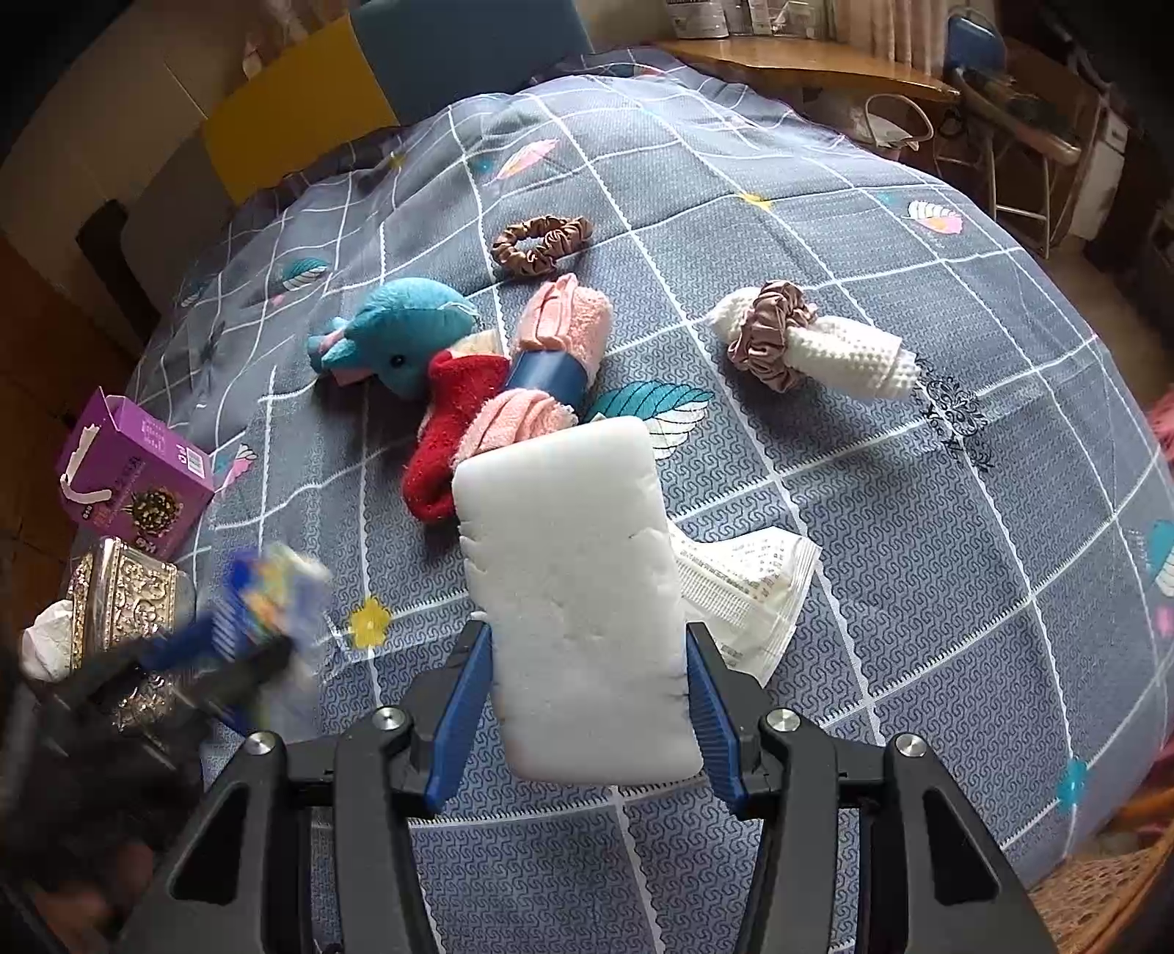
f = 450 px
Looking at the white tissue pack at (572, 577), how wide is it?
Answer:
Around 4.9 cm
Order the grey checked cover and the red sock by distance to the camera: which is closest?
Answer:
The grey checked cover
